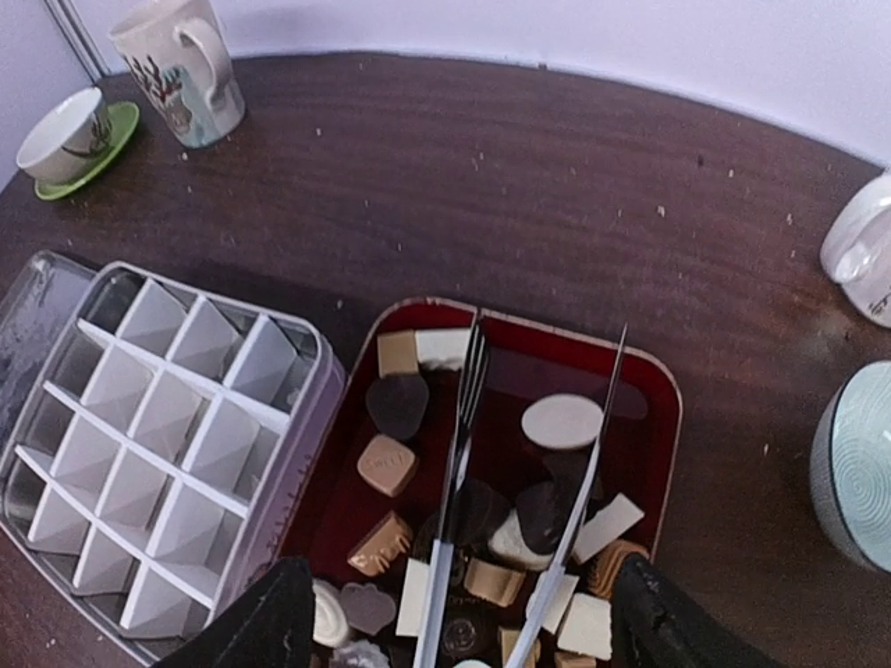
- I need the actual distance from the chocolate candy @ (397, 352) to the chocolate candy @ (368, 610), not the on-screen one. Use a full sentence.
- Taking depth into account, the chocolate candy @ (397, 352) and the chocolate candy @ (368, 610) are 12.8 cm apart.
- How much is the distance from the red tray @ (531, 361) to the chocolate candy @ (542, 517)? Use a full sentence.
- As the crow flies, the red tray @ (531, 361) to the chocolate candy @ (542, 517) is 9.0 cm.
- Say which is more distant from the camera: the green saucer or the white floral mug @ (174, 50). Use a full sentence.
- From the camera's viewpoint, the farther of the green saucer and the white floral mug @ (174, 50) is the green saucer.
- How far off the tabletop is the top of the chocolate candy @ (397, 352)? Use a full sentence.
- Measured up from the tabletop, the highest point of the chocolate candy @ (397, 352) is at 2.2 cm.
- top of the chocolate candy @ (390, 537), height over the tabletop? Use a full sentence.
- Measured up from the tabletop, the highest point of the chocolate candy @ (390, 537) is at 2.2 cm.
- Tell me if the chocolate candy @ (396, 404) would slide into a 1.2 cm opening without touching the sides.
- No
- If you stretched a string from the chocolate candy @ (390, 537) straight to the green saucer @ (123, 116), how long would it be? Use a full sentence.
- From the chocolate candy @ (390, 537) to the green saucer @ (123, 116) it is 52.9 cm.
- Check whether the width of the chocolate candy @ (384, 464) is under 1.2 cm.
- No
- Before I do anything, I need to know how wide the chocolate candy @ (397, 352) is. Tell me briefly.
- The width of the chocolate candy @ (397, 352) is 2.0 cm.
